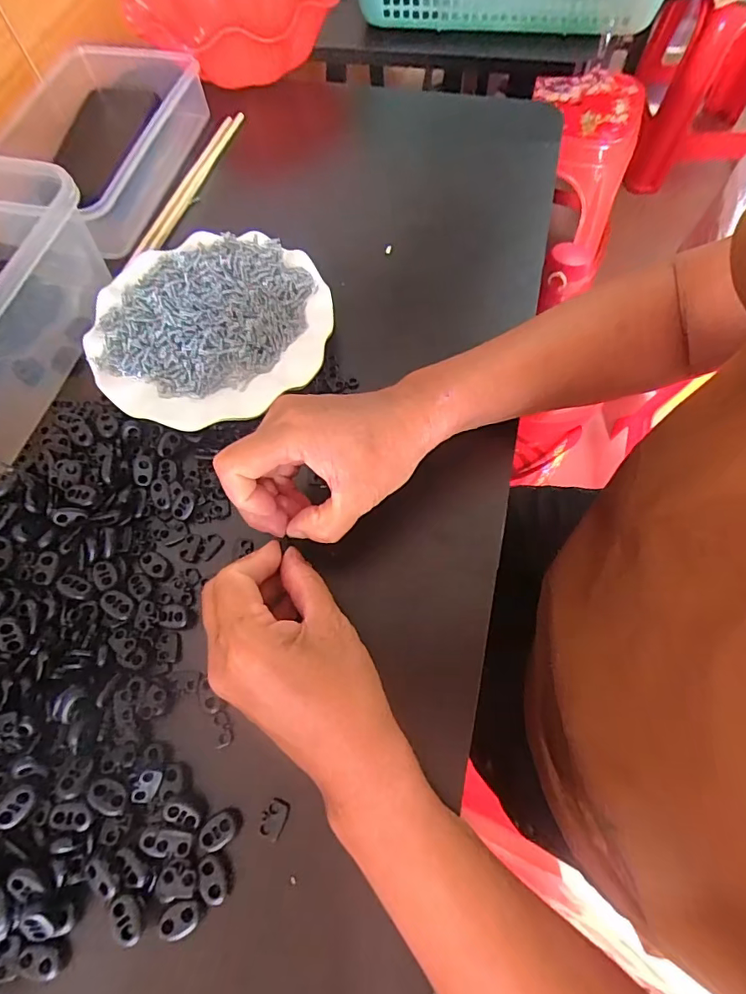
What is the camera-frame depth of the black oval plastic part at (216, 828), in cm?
25.9
